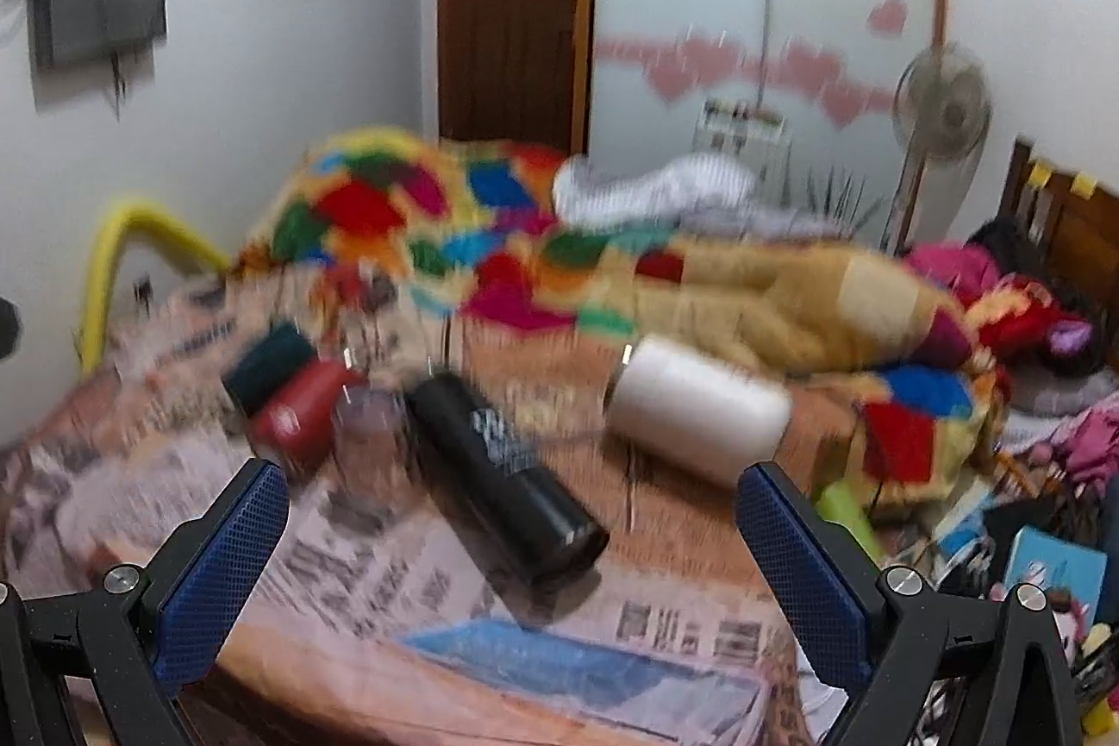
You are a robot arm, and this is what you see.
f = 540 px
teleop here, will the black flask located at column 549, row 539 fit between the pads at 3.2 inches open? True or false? True.
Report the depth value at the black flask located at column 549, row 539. 12 inches.
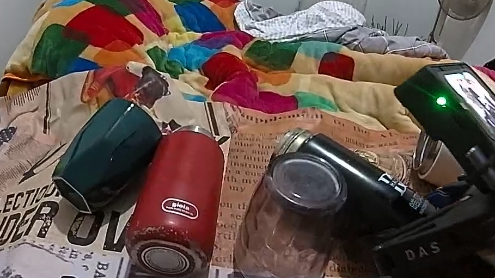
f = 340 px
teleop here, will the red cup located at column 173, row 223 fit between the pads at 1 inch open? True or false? False.
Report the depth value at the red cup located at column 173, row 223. 8 inches.
